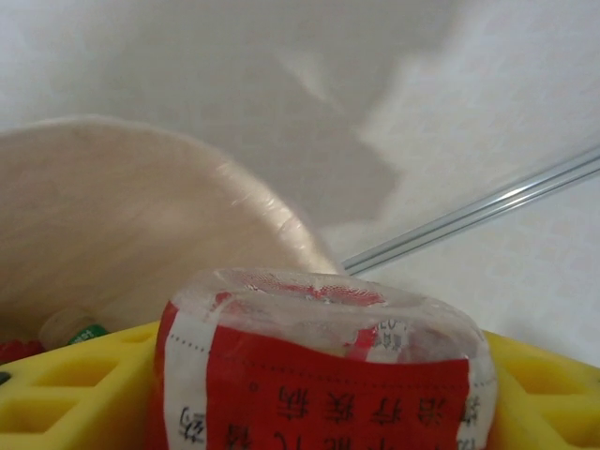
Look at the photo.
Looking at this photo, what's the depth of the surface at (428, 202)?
66.3 cm
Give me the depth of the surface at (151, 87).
37.7 cm
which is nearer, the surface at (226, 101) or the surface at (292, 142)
The surface at (226, 101)
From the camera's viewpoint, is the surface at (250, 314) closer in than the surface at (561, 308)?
Yes
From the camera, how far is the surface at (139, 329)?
8.4 cm
